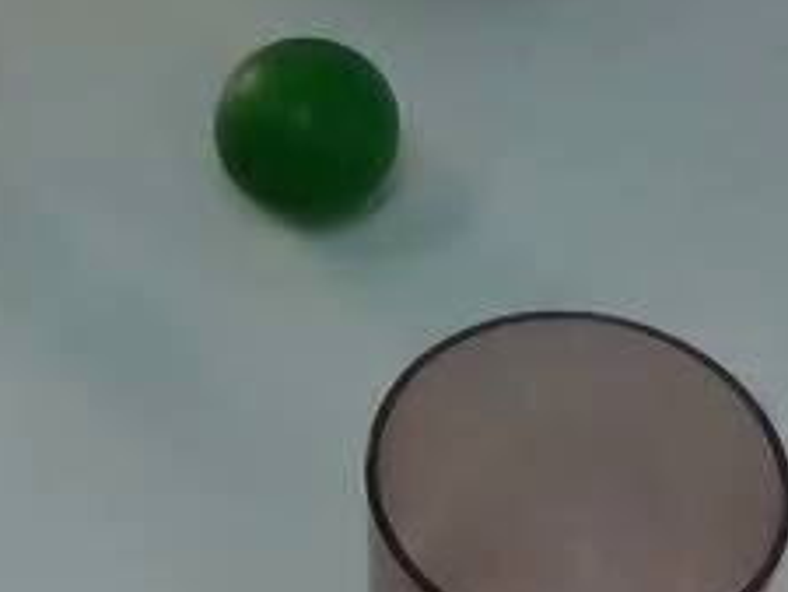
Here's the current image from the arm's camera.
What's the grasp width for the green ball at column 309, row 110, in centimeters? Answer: 4cm
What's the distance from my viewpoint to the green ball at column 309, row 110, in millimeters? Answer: 498mm
